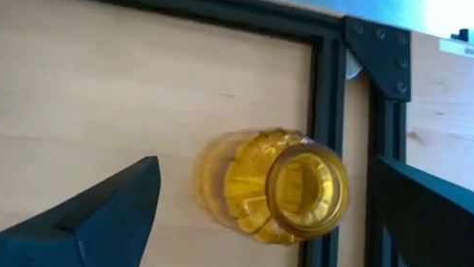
- Tell me the gap between the fingertips and the yellow vase at (277, 184).
- 0.018 meters
